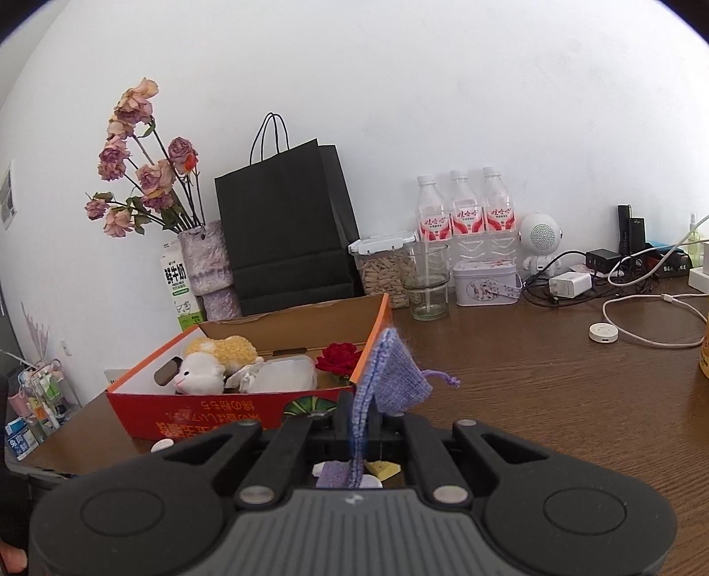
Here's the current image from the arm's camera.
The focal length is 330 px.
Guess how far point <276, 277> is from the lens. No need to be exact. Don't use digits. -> six hundred twenty-five millimetres
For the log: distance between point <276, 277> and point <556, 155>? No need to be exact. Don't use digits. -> six hundred twelve millimetres
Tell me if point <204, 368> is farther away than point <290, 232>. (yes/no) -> no
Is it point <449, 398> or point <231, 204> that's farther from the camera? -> point <231, 204>
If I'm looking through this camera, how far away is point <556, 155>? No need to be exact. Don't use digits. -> four hundred ninety-nine millimetres
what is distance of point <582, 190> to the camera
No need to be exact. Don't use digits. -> five hundred eight millimetres
